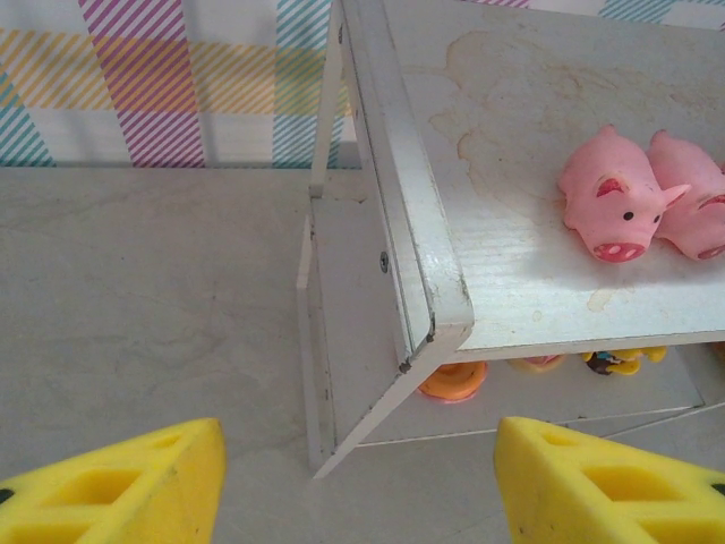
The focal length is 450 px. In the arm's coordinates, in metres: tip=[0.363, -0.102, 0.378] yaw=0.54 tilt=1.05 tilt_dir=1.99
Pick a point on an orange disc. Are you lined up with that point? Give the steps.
Orange disc: at (457, 382)
Spot straight below the gripper: (277, 534)
Gap right in the image ≈ 0.102 m
Gap up in the image ≈ 0.079 m
Image right, in the arm's axes = (cos(yaw), sin(yaw)) = (cos(0.54), sin(0.54)) = (0.858, 0.514)
Image up, in the arm's axes = (-sin(yaw), cos(yaw)) = (-0.514, 0.858)
Move = gap right × image right + gap up × image up = 0.102 × (0.858, 0.514) + 0.079 × (-0.514, 0.858) = (0.047, 0.120) m
Target = tip + move = (0.363, -0.102) + (0.047, 0.120) = (0.410, 0.018) m
Length of the move = √(0.047² + 0.120²) = 0.129 m
Lined up (within 0.02 m)? 0.129 ≥ 0.02, so no
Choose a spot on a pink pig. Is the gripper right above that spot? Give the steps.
Pink pig: at (617, 203)
Spot straight below the gripper: (277, 534)
Gap right in the image ≈ 0.088 m
Gap up in the image ≈ 0.078 m
Image right, in the arm's axes = (cos(yaw), sin(yaw)) = (cos(0.54), sin(0.54)) = (0.858, 0.514)
Image up, in the arm's axes = (-sin(yaw), cos(yaw)) = (-0.514, 0.858)
Move = gap right × image right + gap up × image up = 0.088 × (0.858, 0.514) + 0.078 × (-0.514, 0.858) = (0.035, 0.112) m
Target = tip + move = (0.363, -0.102) + (0.035, 0.112) = (0.398, 0.010) m
Length of the move = √(0.035² + 0.112²) = 0.117 m
Lined up (within 0.02 m)? 0.117 ≥ 0.02, so no
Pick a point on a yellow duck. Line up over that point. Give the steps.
Yellow duck: at (623, 362)
Spot straight below the gripper: (277, 534)
Gap right in the image ≈ 0.233 m
Gap up in the image ≈ 0.099 m
Image right, in the arm's axes = (cos(yaw), sin(yaw)) = (cos(0.54), sin(0.54)) = (0.858, 0.514)
Image up, in the arm's axes = (-sin(yaw), cos(yaw)) = (-0.514, 0.858)
Move = gap right × image right + gap up × image up = 0.233 × (0.858, 0.514) + 0.099 × (-0.514, 0.858) = (0.149, 0.205) m
Target = tip + move = (0.363, -0.102) + (0.149, 0.205) = (0.512, 0.103) m
Length of the move = √(0.149² + 0.205²) = 0.253 m
Lined up to begin with (within 0.02 m)? 0.253 ≥ 0.02, so no
